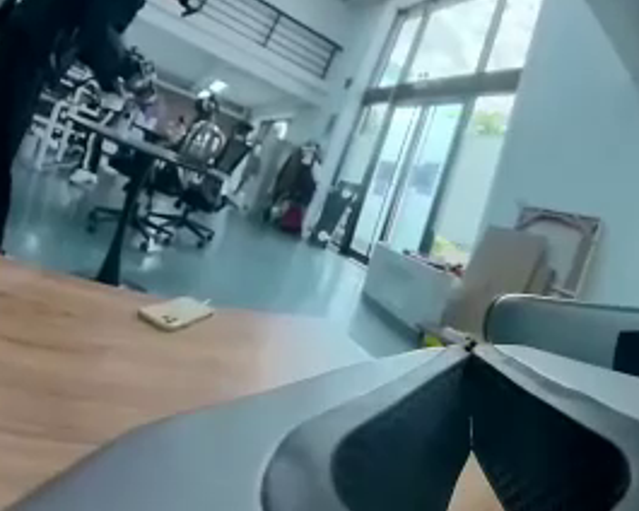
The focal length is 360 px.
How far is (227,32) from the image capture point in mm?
5131

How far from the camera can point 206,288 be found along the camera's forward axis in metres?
2.386

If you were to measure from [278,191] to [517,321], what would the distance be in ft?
18.157

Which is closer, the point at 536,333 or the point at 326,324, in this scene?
the point at 536,333

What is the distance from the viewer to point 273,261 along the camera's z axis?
142.44 inches

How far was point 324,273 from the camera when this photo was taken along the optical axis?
3762mm

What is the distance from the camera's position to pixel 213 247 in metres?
3.348

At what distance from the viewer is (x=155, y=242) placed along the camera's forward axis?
112.26 inches

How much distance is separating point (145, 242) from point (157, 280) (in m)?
0.656

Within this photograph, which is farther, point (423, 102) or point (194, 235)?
point (423, 102)

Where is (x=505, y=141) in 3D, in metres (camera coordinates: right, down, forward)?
(1.618, -0.995, 2.837)

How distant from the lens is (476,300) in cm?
261.1

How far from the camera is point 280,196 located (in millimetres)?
5513

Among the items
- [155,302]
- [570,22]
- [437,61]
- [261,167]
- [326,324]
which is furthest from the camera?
[261,167]

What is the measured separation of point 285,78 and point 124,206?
4.710 m

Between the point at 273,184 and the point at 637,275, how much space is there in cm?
483.0

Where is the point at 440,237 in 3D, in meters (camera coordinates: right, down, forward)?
(1.224, -0.160, 3.670)

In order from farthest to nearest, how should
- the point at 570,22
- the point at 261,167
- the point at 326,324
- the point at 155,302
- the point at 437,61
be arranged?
the point at 261,167 → the point at 437,61 → the point at 570,22 → the point at 326,324 → the point at 155,302

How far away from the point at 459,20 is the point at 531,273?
3.673m

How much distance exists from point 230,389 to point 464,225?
10.704ft

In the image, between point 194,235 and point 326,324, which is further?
point 194,235

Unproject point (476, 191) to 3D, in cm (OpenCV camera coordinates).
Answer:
(152.1, -60.1, 334.2)

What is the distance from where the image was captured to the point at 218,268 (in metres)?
2.830
